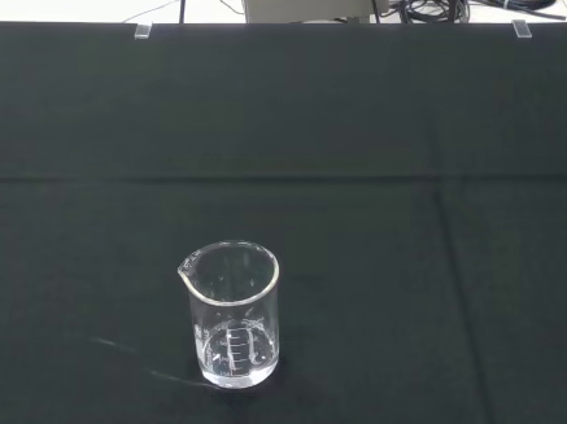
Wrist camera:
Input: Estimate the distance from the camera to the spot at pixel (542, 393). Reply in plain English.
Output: The spot at pixel (542, 393) sits about 599 millimeters away.
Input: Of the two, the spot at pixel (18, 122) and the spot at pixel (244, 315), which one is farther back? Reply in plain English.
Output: I'd go with the spot at pixel (18, 122).
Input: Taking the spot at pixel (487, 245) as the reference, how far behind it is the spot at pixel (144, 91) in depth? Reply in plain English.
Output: It's 214 millimeters deeper.
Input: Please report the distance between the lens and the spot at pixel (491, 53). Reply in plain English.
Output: The spot at pixel (491, 53) sits about 996 millimeters away.
